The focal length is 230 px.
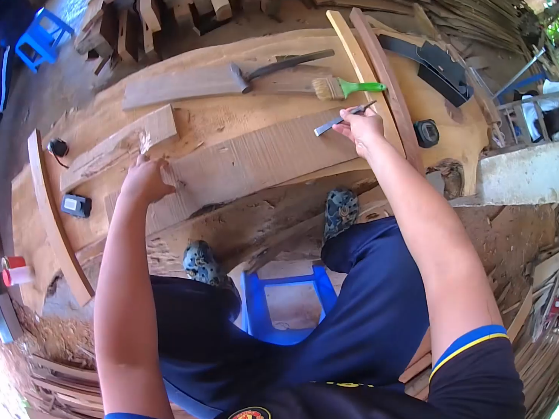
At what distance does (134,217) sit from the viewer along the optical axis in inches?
11.06

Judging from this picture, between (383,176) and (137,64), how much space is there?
120.4 centimetres

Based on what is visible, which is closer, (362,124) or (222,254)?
(362,124)

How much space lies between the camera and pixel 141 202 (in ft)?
0.999

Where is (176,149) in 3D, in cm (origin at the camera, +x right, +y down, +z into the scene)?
(-23.1, -13.6, 47.0)

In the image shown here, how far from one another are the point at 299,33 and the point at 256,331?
2.826ft

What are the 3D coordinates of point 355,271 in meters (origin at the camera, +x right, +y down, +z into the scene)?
(0.142, 0.115, 0.408)

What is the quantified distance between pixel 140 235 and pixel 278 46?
555 mm

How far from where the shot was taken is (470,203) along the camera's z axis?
2.089 feet

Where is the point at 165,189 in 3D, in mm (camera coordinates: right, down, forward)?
(-208, -39, 385)

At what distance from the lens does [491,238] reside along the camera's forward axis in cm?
121.9

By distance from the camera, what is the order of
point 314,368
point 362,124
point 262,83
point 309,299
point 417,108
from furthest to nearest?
point 309,299
point 417,108
point 262,83
point 362,124
point 314,368

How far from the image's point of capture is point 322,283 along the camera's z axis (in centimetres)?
82.0

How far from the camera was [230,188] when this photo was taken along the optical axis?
1.499 feet

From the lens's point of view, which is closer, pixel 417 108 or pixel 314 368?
pixel 314 368

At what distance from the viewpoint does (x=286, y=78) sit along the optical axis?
0.495 meters

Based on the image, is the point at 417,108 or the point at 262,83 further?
the point at 417,108

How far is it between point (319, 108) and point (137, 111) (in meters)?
0.445

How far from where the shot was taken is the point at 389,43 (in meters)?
0.544

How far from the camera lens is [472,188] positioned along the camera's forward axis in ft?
1.783

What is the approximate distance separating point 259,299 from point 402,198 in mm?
579

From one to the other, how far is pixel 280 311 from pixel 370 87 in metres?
0.919

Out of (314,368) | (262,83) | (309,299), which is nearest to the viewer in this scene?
(314,368)
